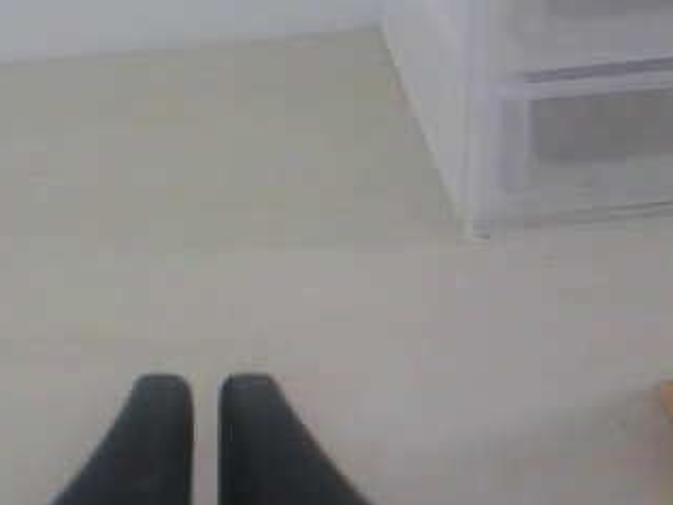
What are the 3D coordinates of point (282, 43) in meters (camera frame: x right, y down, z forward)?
(-0.035, -0.137, 0.683)

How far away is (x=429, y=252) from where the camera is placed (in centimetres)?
47.8

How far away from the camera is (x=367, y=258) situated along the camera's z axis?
0.477 meters

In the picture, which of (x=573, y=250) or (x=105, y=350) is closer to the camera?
(x=105, y=350)

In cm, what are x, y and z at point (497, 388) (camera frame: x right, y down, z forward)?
(5.9, 5.0, 40.4)

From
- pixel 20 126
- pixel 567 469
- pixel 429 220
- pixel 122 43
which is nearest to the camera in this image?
pixel 567 469

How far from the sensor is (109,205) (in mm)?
523

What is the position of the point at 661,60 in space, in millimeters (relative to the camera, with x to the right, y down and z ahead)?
(133, -80, 453)

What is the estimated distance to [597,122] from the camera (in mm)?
467

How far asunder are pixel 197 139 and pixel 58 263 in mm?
129

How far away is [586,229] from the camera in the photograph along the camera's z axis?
0.490m

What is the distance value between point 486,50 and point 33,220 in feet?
0.774

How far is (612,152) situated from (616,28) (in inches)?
2.32

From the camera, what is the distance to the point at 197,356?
42.3 cm

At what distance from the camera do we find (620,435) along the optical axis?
383mm

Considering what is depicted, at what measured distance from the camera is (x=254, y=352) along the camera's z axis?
0.424 m

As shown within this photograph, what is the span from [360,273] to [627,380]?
119 millimetres

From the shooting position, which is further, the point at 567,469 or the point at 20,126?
the point at 20,126

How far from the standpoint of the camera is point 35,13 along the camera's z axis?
2.140 ft

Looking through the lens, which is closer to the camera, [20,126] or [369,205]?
[369,205]

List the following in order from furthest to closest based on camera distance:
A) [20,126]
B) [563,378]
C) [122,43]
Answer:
[122,43] → [20,126] → [563,378]

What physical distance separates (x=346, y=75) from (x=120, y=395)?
0.981 ft

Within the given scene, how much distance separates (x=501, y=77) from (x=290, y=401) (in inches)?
6.40
